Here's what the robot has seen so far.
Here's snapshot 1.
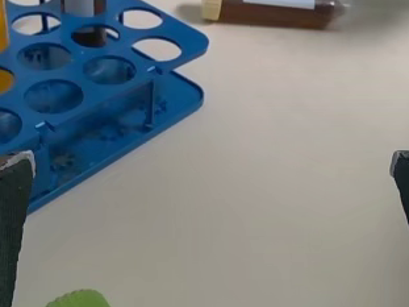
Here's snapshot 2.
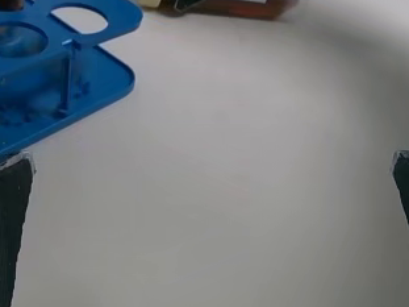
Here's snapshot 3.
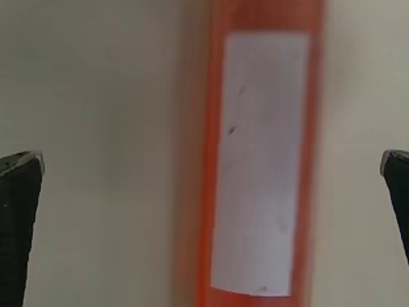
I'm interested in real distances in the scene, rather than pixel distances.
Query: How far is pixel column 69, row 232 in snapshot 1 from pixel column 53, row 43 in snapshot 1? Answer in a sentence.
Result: Measured in 3D, the distance from pixel column 69, row 232 in snapshot 1 to pixel column 53, row 43 in snapshot 1 is 10.5 centimeters.
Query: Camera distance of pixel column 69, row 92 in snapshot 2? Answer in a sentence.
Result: From the lens, pixel column 69, row 92 in snapshot 2 is about 23.2 centimeters away.
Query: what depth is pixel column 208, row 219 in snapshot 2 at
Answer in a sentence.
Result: Pixel column 208, row 219 in snapshot 2 lies at roughly 21.6 centimeters from the camera.
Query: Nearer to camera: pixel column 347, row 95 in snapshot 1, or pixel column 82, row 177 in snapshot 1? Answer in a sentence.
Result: Looking at pixel column 347, row 95 in snapshot 1 and pixel column 82, row 177 in snapshot 1, what sits nearer the lens is pixel column 82, row 177 in snapshot 1.
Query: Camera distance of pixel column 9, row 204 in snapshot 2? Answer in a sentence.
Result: The camera sees pixel column 9, row 204 in snapshot 2 at a depth of 8.7 centimeters.
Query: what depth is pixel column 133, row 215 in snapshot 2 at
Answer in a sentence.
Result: The distance between the lens and pixel column 133, row 215 in snapshot 2 is 20.9 centimeters.
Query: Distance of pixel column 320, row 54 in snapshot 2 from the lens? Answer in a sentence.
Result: The image puts pixel column 320, row 54 in snapshot 2 at a depth of 33.9 centimeters.
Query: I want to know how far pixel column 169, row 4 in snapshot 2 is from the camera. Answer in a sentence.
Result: Relative to the camera, pixel column 169, row 4 in snapshot 2 sits at a depth of 33.5 centimeters.
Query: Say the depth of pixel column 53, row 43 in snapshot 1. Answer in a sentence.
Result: The distance from the camera to pixel column 53, row 43 in snapshot 1 comes out to 27.6 centimeters.
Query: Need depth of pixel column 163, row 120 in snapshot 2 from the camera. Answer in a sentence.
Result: The estimated depth of pixel column 163, row 120 in snapshot 2 from the camera is 25.6 centimeters.
